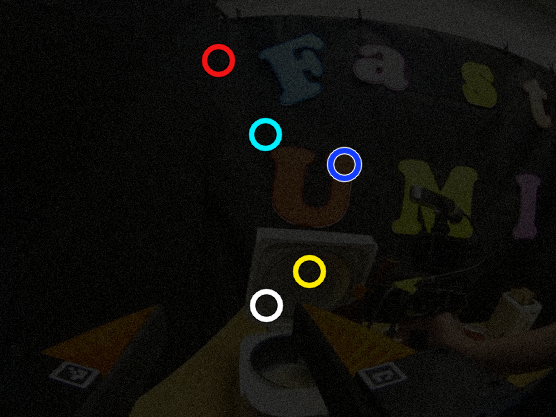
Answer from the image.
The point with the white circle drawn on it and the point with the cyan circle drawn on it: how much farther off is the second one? 511 millimeters.
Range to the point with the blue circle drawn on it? 975 millimeters.
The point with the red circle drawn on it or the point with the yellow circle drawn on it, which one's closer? The point with the yellow circle drawn on it.
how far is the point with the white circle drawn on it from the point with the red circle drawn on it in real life 1100 millimeters.
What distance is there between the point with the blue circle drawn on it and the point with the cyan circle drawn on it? 336 millimeters.
